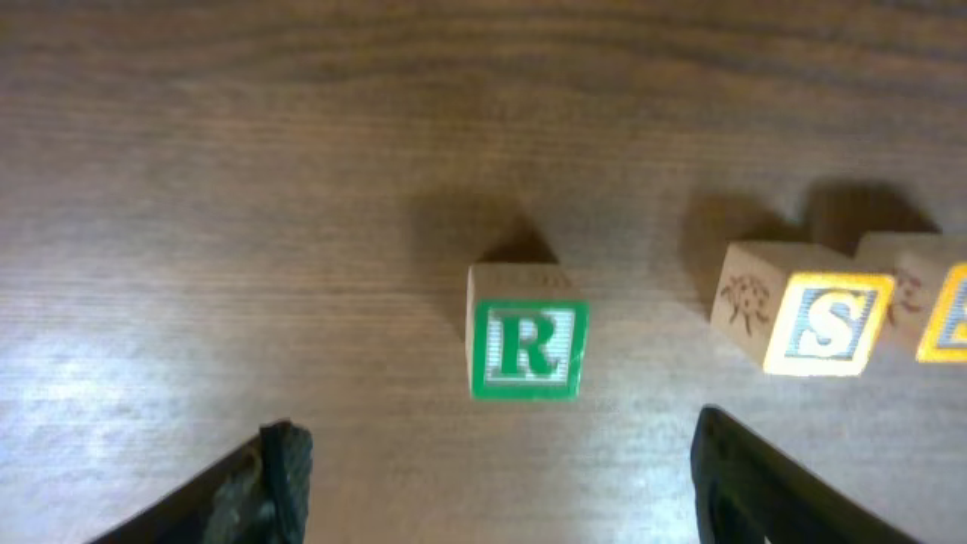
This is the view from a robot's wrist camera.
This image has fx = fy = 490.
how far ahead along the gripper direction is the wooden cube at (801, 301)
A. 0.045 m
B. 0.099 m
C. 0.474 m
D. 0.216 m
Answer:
A
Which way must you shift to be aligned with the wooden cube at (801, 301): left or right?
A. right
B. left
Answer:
A
